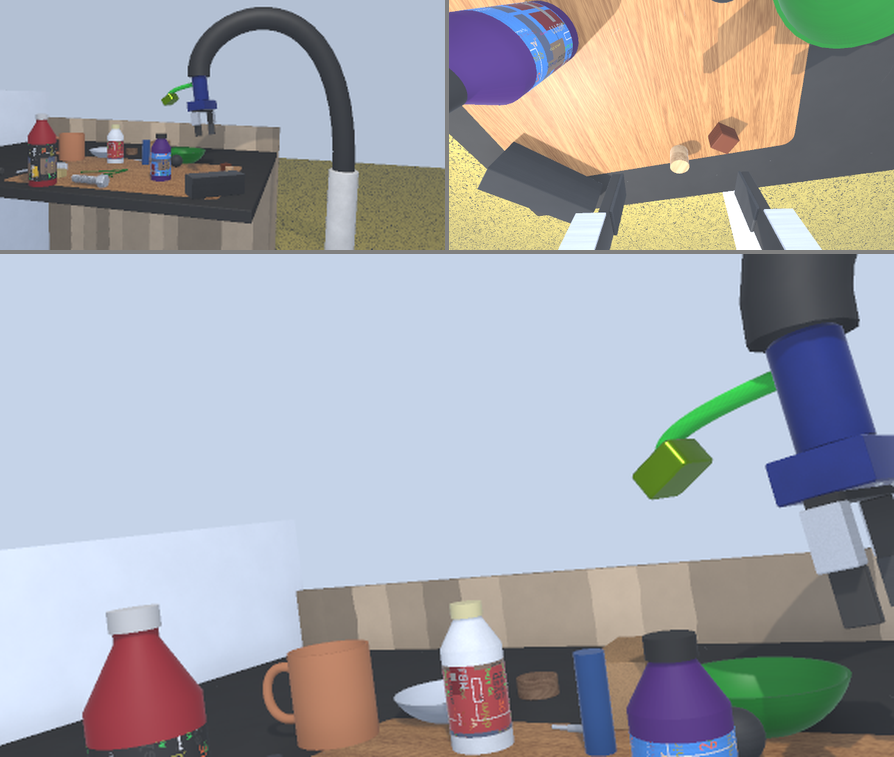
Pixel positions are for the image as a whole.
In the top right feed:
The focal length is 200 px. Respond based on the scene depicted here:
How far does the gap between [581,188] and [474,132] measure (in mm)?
159

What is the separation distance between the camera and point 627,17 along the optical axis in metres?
0.19

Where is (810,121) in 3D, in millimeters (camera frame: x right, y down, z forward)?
(182, -5, 263)

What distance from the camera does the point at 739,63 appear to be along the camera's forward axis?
0.22 meters

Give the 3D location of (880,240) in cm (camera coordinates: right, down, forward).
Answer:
(194.1, 106.9, 187.2)

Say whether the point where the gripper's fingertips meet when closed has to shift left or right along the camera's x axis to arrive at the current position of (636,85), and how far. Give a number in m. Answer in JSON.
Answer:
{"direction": "left", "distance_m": 0.047}

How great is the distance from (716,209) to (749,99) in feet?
5.00

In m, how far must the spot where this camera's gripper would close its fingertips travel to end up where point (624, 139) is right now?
0.15

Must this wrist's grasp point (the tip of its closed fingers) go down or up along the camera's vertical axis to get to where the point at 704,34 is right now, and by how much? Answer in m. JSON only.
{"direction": "up", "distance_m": 0.133}

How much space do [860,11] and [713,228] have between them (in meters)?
1.86

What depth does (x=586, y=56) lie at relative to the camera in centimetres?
21.4

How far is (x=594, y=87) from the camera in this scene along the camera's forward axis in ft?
0.77

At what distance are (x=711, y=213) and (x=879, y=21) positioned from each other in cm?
165.6

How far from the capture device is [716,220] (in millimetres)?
1665

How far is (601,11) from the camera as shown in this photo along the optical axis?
0.19 m

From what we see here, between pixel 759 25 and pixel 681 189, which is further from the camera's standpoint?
pixel 681 189

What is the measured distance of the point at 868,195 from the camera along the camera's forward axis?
1.48 m

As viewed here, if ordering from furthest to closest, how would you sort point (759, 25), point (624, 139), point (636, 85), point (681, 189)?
1. point (681, 189)
2. point (624, 139)
3. point (636, 85)
4. point (759, 25)

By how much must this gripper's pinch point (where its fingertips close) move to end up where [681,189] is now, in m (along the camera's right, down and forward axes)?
(0.010, 0.068, 0.197)

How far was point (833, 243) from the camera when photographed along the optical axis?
6.261 feet

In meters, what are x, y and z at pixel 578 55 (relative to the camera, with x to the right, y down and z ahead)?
(-0.098, -0.074, 0.213)

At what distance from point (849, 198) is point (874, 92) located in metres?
1.76

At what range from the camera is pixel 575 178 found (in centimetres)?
30.7

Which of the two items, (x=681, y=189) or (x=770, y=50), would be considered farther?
(x=681, y=189)

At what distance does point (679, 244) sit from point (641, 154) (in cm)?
195.9

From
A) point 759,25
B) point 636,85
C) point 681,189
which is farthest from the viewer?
point 681,189

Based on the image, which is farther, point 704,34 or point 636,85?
point 636,85
